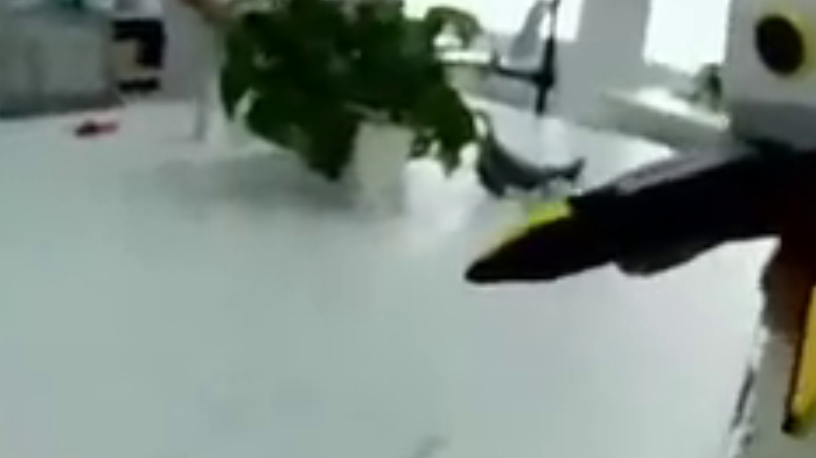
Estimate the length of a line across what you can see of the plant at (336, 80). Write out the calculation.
True size: about 31.5 cm
Opposite edges: (226, 55), (471, 111)
Apparent size = sqrt((471 - 226)^2 + (111 - 55)^2) = 251 px
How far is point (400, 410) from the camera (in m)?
0.514
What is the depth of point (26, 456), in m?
0.401
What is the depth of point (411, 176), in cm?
113.6
